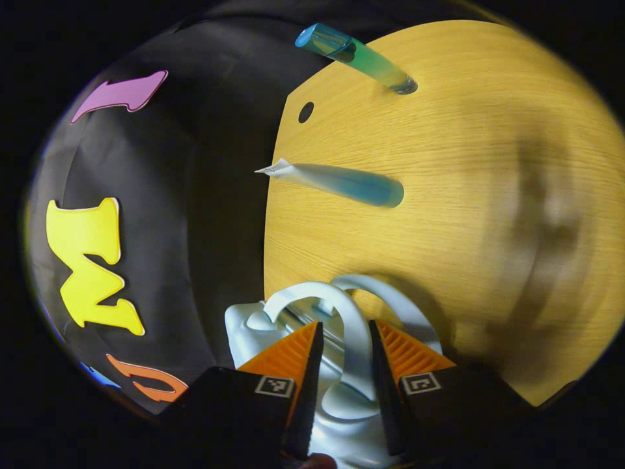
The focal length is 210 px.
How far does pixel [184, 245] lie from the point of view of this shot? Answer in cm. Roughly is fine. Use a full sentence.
Pixel [184, 245] lies at roughly 34 cm from the camera.
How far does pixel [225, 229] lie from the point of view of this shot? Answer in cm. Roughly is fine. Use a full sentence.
Pixel [225, 229] lies at roughly 39 cm from the camera.
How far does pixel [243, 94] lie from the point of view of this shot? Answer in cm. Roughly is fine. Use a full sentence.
Pixel [243, 94] lies at roughly 34 cm from the camera.
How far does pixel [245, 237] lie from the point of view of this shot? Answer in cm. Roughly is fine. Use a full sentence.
Pixel [245, 237] lies at roughly 41 cm from the camera.
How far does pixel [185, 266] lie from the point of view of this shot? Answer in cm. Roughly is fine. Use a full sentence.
Pixel [185, 266] lies at roughly 35 cm from the camera.
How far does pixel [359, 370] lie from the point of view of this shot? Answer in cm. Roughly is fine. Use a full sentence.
Pixel [359, 370] lies at roughly 9 cm from the camera.
